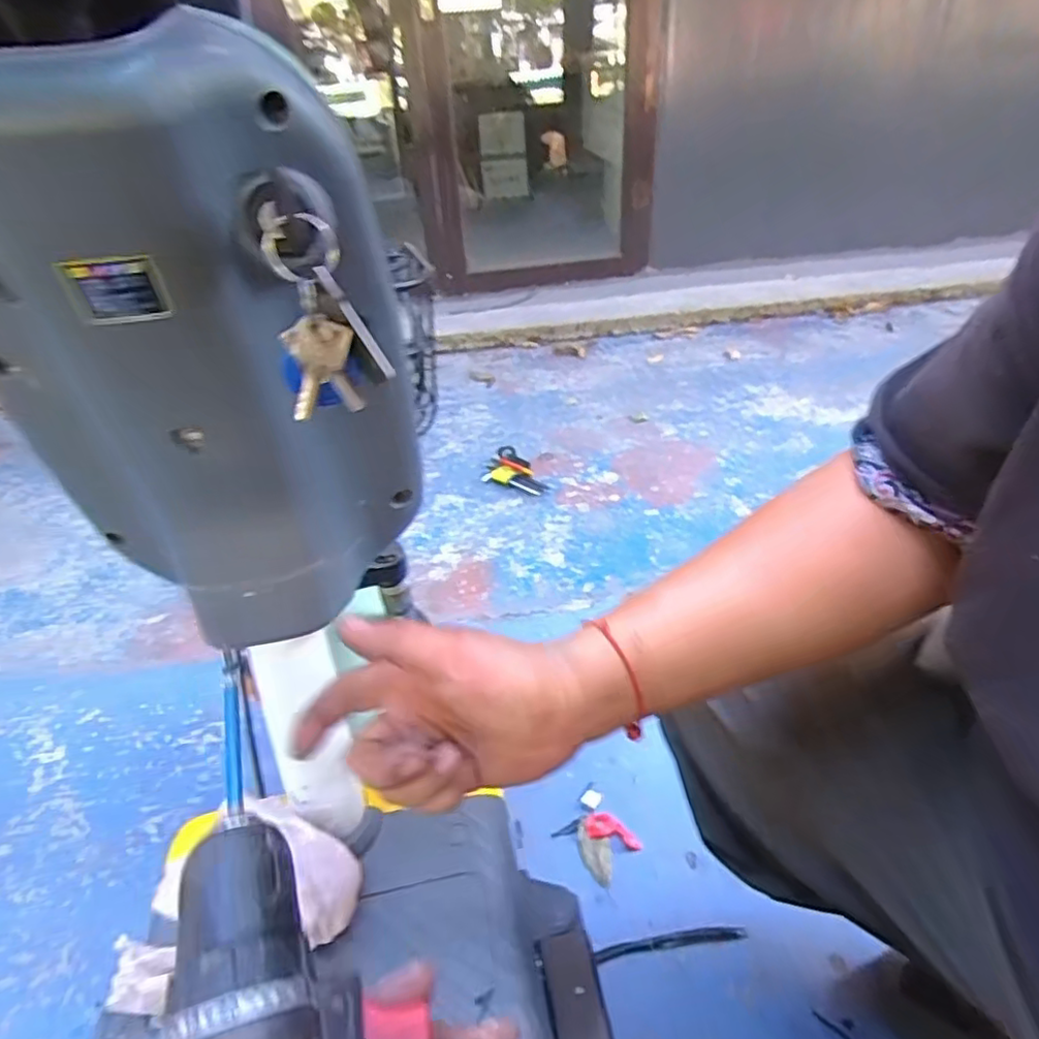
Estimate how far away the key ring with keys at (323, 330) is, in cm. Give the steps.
Edge pixels: (310, 212), (349, 410)
True size ≈ 8.1 cm
Apparent size = √((349 − 310)² + (410 − 212)²) = 202 px
Focal length ≈ 650 px
Distance = focal length × true size / apparent size = 650 × 8.1 / 202 = 26.1 cm
